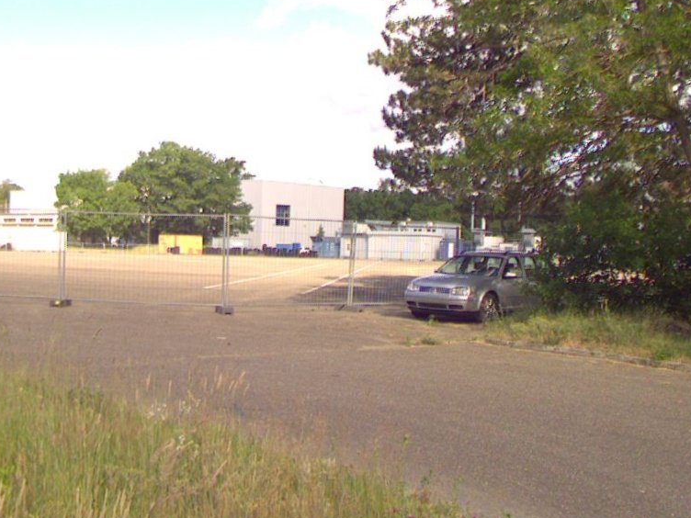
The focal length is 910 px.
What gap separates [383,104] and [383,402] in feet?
59.9

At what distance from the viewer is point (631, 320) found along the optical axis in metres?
15.2

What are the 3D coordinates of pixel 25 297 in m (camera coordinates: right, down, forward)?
(-7.29, 0.84, 20.00)

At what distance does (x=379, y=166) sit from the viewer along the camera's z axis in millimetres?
23854

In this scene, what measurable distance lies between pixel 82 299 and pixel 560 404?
43.8 feet

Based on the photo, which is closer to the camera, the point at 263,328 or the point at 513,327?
the point at 263,328

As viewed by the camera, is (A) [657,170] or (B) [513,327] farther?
(A) [657,170]

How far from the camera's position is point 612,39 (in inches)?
569

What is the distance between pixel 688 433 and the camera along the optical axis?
831 cm

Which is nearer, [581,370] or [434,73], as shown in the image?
[581,370]

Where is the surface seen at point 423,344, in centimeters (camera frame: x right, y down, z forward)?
(115, 129, 1470)

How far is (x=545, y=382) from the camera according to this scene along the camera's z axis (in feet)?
35.2

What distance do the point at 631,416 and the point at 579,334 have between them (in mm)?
6554

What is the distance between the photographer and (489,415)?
846cm

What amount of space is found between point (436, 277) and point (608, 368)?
22.8 feet

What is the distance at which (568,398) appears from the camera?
974 centimetres

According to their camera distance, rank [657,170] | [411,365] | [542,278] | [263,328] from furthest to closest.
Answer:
1. [657,170]
2. [542,278]
3. [263,328]
4. [411,365]

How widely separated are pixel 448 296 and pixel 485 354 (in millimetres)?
5285

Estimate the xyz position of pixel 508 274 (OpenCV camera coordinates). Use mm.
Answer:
(3222, 293, 19649)

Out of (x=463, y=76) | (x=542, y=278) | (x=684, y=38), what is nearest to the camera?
(x=684, y=38)

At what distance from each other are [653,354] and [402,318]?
597 cm

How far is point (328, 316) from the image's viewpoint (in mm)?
18722

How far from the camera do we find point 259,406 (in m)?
8.22
